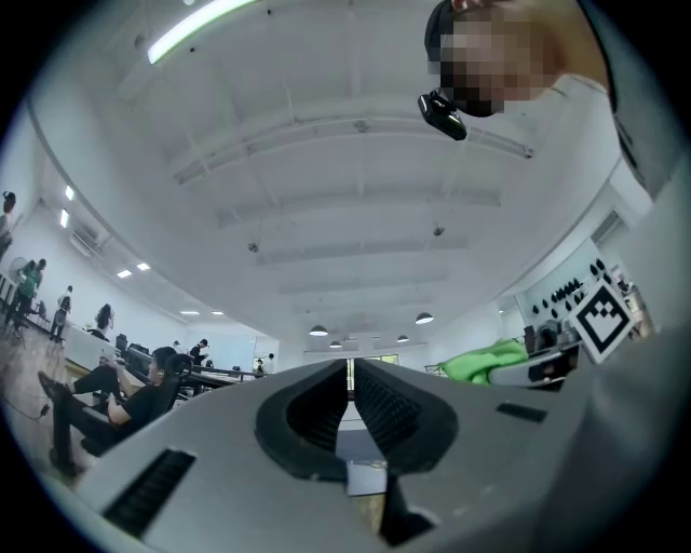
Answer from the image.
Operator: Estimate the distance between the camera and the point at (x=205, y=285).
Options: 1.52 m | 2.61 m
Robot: 2.61 m
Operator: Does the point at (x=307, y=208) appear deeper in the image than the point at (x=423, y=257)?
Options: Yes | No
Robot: No
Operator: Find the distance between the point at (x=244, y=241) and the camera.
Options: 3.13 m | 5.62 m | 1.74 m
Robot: 3.13 m
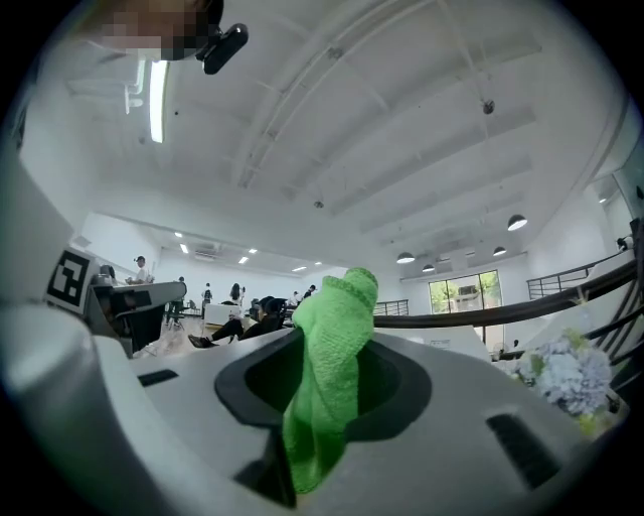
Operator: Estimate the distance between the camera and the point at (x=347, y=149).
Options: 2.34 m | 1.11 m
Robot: 2.34 m
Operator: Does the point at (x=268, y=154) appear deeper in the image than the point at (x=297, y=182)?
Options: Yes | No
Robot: No
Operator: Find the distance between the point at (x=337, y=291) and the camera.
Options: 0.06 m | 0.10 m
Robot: 0.10 m
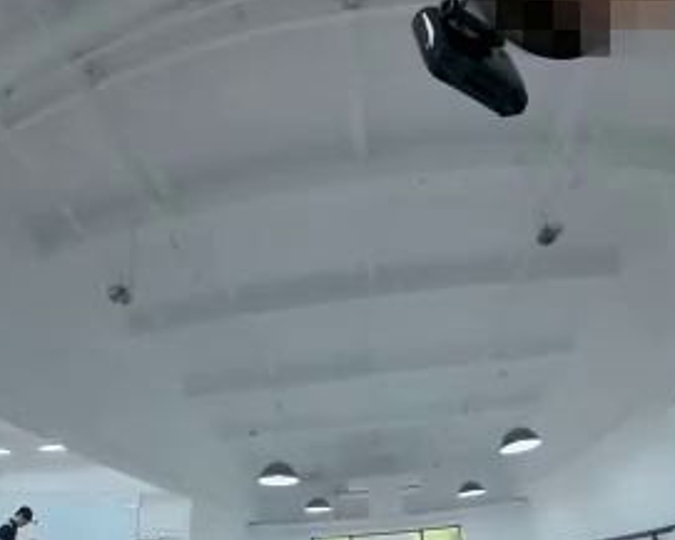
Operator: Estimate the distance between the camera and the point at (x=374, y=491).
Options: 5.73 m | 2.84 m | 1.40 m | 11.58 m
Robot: 5.73 m
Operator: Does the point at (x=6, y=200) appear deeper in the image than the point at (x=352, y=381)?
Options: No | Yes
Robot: No
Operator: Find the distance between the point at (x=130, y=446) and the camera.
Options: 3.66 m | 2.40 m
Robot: 3.66 m
